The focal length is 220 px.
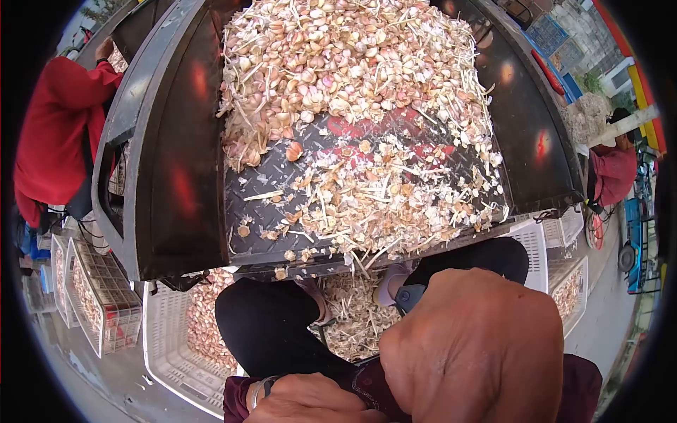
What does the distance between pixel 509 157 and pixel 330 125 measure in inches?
17.55

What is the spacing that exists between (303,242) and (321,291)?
386 millimetres

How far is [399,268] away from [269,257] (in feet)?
1.470

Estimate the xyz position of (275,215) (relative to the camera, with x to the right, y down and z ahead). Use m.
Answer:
(-0.122, 0.013, 0.385)

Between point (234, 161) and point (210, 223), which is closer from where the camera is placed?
point (210, 223)

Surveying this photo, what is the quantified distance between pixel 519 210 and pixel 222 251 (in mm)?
657

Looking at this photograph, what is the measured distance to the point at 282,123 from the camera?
406 mm

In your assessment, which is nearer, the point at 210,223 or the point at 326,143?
the point at 210,223

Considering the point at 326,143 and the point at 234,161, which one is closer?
the point at 234,161

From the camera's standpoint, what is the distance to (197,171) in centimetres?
29.7

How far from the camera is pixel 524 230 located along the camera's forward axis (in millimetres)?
637

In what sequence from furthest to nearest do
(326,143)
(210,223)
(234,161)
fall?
(326,143) > (234,161) > (210,223)

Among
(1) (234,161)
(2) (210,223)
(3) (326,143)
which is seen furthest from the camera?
(3) (326,143)

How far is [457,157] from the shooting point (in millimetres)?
450

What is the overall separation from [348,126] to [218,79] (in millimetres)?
306

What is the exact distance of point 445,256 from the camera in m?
0.546

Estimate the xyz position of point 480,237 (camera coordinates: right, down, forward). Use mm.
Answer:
(315, 64, 424)

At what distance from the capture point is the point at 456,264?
53.4cm

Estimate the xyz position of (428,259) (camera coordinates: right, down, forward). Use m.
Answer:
(0.245, 0.146, 0.576)

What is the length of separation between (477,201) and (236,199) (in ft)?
1.698

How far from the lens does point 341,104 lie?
0.404 m

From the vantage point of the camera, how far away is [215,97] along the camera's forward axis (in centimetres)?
34.4

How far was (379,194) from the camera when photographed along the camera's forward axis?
408mm
